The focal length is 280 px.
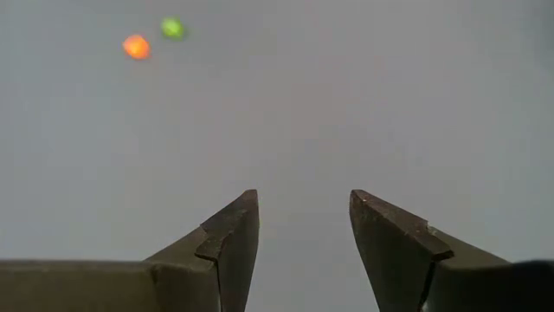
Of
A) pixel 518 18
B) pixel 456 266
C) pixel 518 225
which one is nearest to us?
pixel 456 266

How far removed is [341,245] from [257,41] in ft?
0.543

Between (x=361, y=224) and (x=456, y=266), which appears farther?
(x=361, y=224)

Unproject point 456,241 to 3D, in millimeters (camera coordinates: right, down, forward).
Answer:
(42, 20, 66)

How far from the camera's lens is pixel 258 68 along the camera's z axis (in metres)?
0.216

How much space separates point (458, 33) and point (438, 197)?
5.41 inches

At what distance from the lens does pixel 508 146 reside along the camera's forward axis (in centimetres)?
20.8

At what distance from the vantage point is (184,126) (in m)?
0.204

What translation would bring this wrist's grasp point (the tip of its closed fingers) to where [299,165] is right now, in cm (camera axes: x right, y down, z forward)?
(0.5, -1.5, 9.1)

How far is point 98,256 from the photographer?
0.602 feet

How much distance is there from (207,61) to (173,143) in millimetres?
69

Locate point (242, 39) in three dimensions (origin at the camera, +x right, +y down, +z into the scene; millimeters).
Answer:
(-29, -94, 221)

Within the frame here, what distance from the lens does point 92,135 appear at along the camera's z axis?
20.1cm

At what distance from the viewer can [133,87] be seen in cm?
21.0

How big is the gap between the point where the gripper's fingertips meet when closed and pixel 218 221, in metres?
0.041

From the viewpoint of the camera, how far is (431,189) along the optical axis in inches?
7.85

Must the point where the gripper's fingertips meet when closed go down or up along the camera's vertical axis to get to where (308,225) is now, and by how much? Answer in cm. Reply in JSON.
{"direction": "down", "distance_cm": 2.7}

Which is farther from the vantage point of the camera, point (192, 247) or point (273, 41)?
point (273, 41)

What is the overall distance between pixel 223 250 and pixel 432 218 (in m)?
0.179

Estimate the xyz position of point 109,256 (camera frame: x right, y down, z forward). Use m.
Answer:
(-0.112, 0.065, 0.183)

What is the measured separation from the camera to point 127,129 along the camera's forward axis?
0.203 m

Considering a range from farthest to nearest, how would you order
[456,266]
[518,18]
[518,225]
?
[518,18], [518,225], [456,266]

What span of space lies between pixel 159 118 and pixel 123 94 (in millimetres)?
35

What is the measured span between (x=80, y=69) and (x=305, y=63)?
0.565 ft

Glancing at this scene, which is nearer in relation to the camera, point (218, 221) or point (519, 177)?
point (218, 221)

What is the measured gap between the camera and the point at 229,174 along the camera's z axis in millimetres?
198

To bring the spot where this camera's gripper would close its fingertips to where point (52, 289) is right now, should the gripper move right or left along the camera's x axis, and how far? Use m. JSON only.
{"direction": "left", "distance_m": 0.039}
